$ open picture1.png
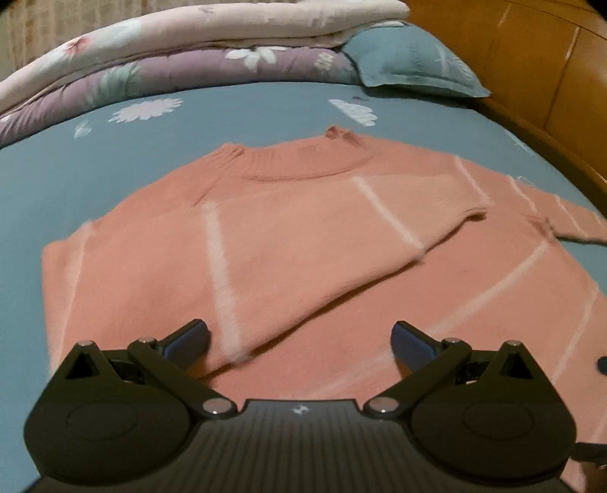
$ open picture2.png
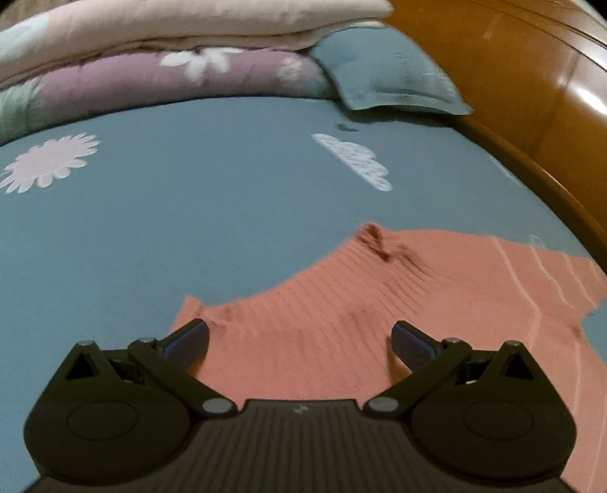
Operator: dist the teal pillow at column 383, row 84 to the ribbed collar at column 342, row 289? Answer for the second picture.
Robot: Estimated: 45.9 centimetres.
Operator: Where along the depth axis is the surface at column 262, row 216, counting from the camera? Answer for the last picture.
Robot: Roughly 22.7 centimetres from the viewpoint.
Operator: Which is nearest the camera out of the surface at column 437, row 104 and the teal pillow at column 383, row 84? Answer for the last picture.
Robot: The teal pillow at column 383, row 84 is closer to the camera.
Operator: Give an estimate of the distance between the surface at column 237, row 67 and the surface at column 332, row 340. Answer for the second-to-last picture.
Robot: Just about 63.9 centimetres.
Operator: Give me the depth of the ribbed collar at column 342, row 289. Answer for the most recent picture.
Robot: About 17.5 centimetres from the camera.
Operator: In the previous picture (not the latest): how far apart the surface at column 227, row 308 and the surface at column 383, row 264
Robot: Roughly 10.2 centimetres in a straight line.
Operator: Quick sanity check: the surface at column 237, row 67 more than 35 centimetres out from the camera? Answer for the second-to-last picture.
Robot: Yes.
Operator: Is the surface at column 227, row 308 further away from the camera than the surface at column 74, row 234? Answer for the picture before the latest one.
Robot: No.
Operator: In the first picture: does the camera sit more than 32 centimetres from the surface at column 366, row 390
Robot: No.
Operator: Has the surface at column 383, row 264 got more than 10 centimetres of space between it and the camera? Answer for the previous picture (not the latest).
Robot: Yes.
